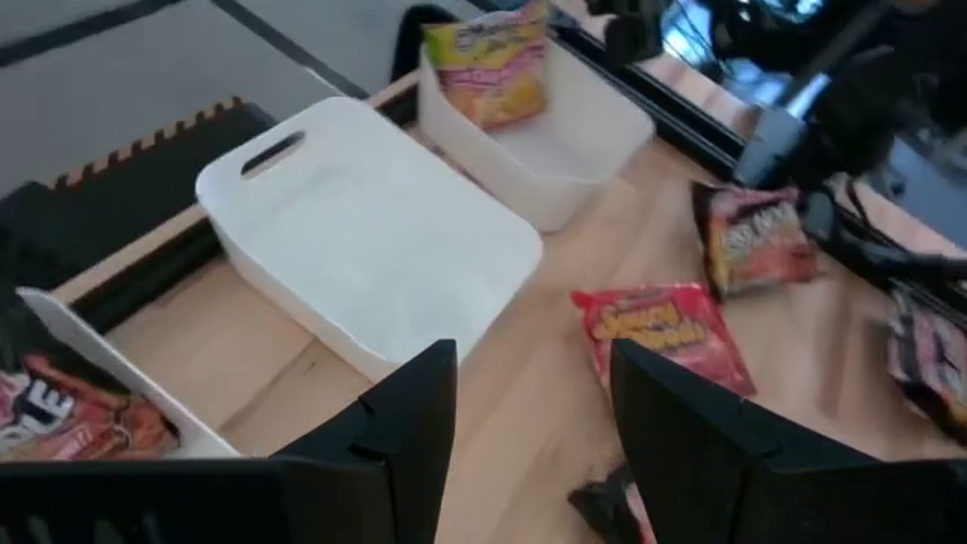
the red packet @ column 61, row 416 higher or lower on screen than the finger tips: Lower.
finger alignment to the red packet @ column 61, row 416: 8.0 inches left, then 3.1 inches down.
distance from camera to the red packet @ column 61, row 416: 8.6 inches.
